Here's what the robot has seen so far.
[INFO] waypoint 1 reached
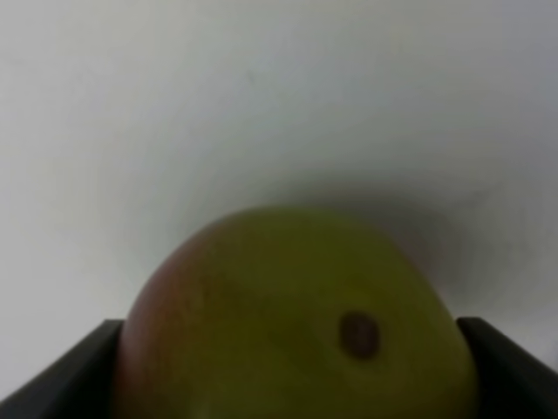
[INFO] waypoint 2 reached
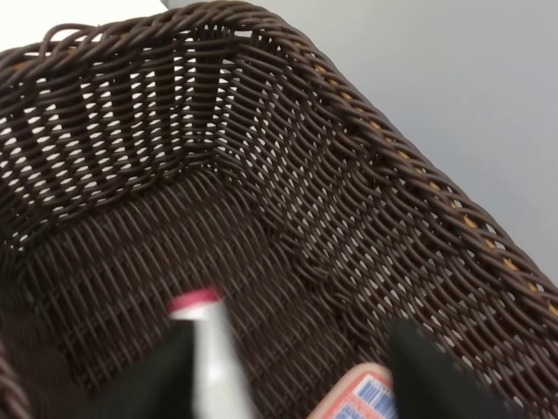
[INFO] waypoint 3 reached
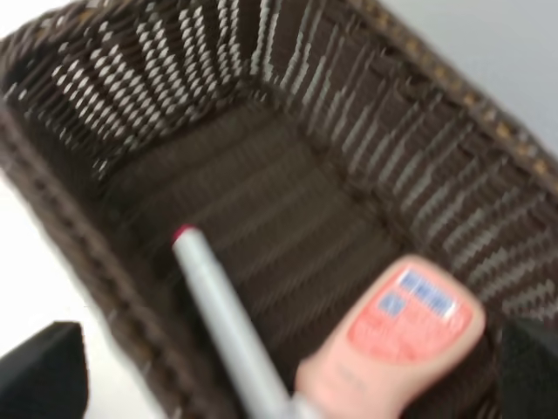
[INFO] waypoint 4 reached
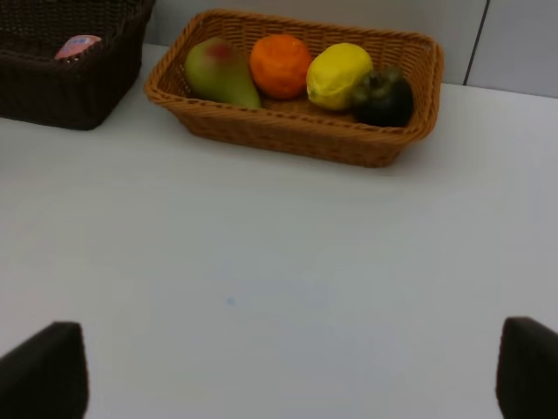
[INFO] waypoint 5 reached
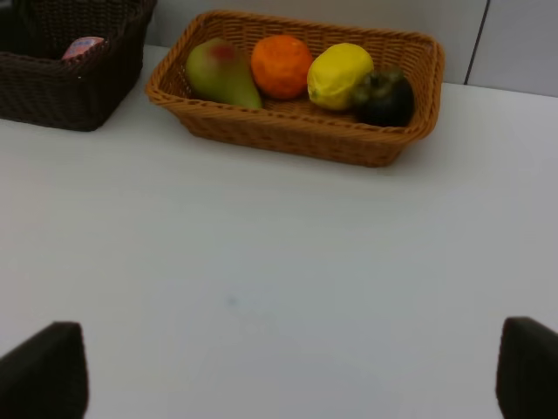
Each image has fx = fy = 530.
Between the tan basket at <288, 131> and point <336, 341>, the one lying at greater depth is the tan basket at <288, 131>.
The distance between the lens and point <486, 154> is fifty-eight centimetres.
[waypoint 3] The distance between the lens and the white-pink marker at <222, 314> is twenty-five centimetres.
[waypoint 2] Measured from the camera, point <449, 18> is twenty-eight centimetres away.
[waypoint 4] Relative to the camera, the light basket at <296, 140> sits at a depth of fifty-three centimetres.
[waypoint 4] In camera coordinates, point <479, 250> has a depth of forty-eight centimetres.
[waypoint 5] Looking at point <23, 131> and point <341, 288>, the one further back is point <23, 131>.
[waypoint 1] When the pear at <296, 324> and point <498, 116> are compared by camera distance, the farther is point <498, 116>.
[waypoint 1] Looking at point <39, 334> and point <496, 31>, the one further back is point <39, 334>.
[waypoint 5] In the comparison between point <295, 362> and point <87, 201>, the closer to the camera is point <295, 362>.
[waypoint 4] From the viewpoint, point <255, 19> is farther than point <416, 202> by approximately twelve centimetres.
